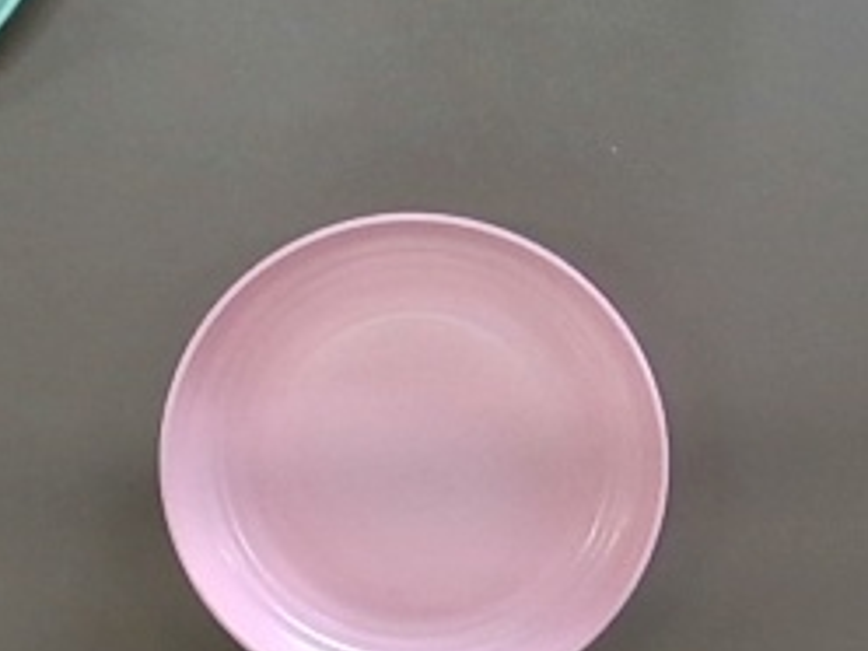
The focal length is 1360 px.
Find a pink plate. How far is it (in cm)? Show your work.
Location: (414, 435)
Edges: (162, 462), (666, 462)
Span in the image = 666 - 162 = 504 px
Actual span ~ 19.5 cm
Distance from the camera = focal length * actual span / span in the image = 1360 * 19.5 / 504 = 52.6 cm
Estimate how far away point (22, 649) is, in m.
0.568
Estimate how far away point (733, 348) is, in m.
0.545
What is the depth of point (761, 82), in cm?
52.7
